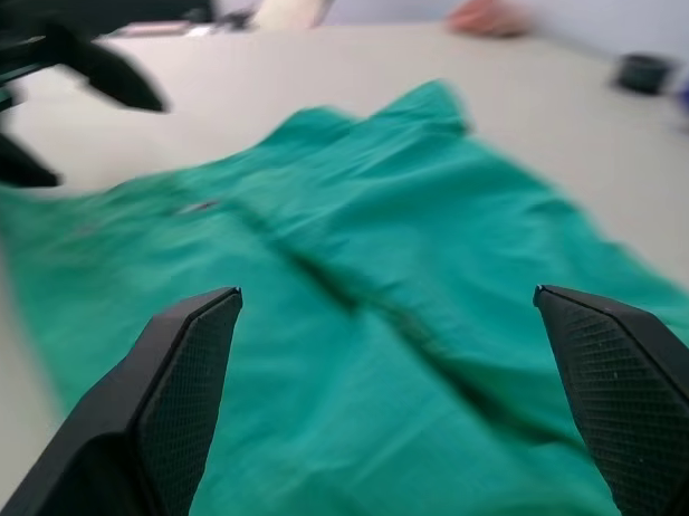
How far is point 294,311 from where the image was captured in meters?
0.193

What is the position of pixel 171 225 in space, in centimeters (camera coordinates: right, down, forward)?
(-9.6, -1.8, 24.5)

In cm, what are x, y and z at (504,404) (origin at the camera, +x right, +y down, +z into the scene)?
(5.9, 5.4, 16.1)

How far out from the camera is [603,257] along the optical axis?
23.8 cm

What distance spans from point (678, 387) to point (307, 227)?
0.187 meters

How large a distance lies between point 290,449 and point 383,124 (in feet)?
0.854

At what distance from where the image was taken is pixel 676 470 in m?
0.061

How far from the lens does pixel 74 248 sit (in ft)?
0.754

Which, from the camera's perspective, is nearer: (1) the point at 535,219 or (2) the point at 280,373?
(2) the point at 280,373

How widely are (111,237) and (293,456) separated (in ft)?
0.544

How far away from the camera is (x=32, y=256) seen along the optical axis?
0.733 ft

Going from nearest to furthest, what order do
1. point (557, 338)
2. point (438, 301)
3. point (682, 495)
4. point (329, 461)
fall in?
point (682, 495) < point (557, 338) < point (329, 461) < point (438, 301)

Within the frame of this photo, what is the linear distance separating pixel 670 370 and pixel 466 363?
0.352 feet

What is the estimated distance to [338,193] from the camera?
0.259m

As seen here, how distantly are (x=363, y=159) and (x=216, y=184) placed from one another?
0.098 meters

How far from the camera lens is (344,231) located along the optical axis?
0.232m

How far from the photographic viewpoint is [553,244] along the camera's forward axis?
24.4cm

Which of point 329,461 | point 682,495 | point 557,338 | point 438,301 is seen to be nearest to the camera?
point 682,495

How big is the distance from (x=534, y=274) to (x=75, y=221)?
249mm

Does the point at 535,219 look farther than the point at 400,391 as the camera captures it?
Yes

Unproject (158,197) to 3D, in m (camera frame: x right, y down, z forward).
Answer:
(-0.113, -0.037, 0.268)

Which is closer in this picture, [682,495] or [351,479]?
[682,495]

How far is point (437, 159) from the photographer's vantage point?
11.34 inches
